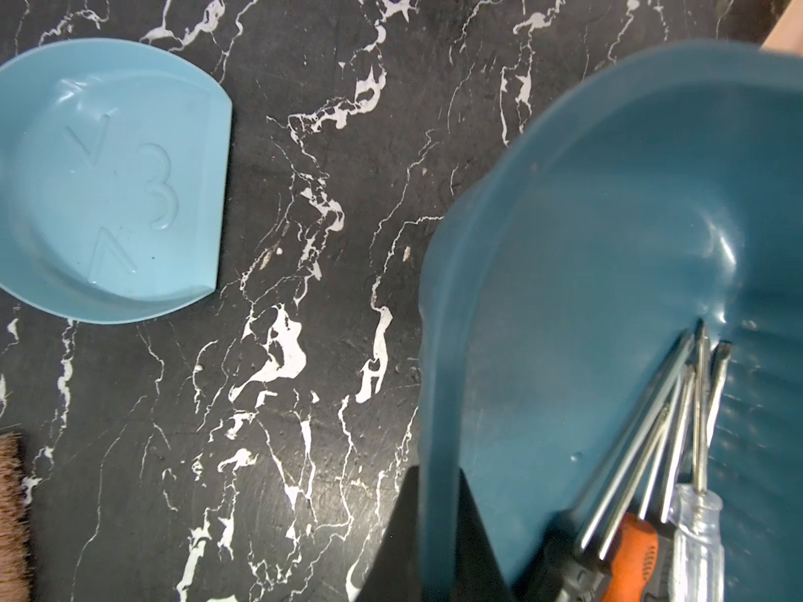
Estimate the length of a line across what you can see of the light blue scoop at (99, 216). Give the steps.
Actual span ≈ 15.2 cm
Edges: (99, 38), (99, 323)
Span in the image = 323 - 38 = 285 px
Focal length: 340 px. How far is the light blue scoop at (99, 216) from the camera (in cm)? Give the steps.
Depth = focal length · actual span / span in the image = 340 · 15.2 / 285 = 18.1 cm
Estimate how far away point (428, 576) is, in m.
0.062
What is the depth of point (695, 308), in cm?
15.9
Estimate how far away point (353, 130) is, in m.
0.200
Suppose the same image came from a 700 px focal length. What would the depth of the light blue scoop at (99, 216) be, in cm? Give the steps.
Depth = focal length · actual span / span in the image = 700 · 15.2 / 285 = 37.3 cm
